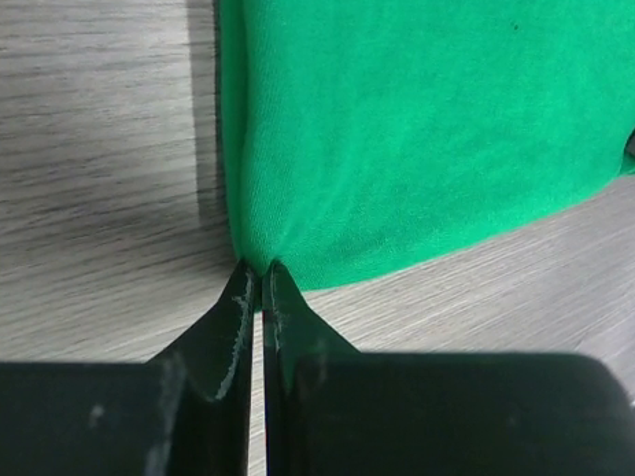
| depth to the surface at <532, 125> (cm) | 19.0 |
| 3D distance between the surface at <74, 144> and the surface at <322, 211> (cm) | 6.7 |
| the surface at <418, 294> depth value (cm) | 21.2 |
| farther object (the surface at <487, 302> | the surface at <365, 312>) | surface at <487, 302> |
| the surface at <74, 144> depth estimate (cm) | 10.7 |
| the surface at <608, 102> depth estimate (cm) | 21.3 |
